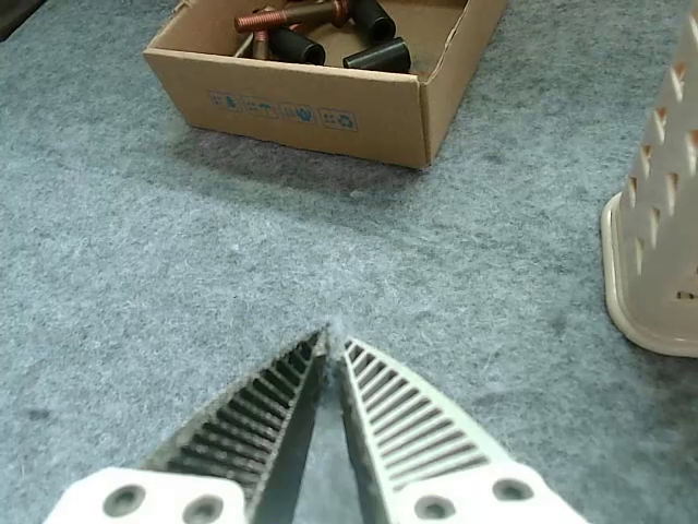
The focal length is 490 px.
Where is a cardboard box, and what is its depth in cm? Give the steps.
Location: (197, 82)
Endpoints: (161, 84), (468, 84)
Apparent size = 468 - 161 = 307 px
True size: about 16.1 cm
Distance = focal length * true size / apparent size = 490 * 16.1 / 307 = 25.7 cm
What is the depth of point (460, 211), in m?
0.220
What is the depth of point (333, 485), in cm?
16.9
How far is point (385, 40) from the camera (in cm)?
28.8
